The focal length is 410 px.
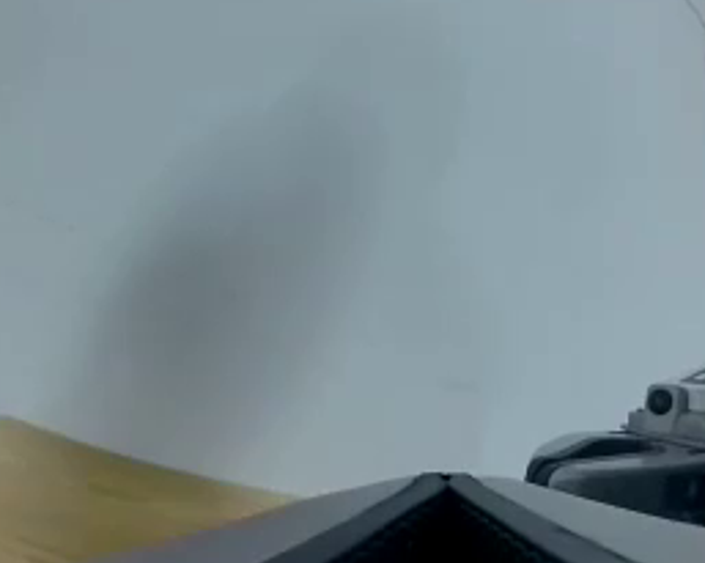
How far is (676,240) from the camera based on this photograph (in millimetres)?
784

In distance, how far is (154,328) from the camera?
490mm

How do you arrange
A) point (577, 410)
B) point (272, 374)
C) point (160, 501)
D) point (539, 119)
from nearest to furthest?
1. point (160, 501)
2. point (272, 374)
3. point (539, 119)
4. point (577, 410)

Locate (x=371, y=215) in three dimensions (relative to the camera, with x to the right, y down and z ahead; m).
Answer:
(0.025, -0.089, 0.559)

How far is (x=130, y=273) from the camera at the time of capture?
0.47 metres

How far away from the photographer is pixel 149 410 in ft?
1.63

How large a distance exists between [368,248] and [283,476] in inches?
13.32

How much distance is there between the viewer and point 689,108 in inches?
30.05

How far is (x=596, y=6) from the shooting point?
2.100 feet

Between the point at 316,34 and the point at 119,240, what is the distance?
1.167ft

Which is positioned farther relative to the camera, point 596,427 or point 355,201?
point 596,427

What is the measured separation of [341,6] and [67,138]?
1.253 ft

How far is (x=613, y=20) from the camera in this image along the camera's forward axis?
0.66 m

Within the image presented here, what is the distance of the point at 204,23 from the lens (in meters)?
0.46

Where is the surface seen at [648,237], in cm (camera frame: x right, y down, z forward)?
(63.6, -9.4, 74.8)

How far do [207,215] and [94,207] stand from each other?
0.13 m

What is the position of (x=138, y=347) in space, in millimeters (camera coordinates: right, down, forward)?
(-258, 79, 486)

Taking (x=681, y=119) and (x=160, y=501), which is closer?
(x=160, y=501)

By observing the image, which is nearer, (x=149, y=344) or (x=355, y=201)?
(x=149, y=344)

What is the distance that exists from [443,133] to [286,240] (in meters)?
0.27

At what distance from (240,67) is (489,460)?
71.5 centimetres

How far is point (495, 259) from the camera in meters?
0.63

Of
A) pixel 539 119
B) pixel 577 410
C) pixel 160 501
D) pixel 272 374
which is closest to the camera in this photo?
pixel 160 501
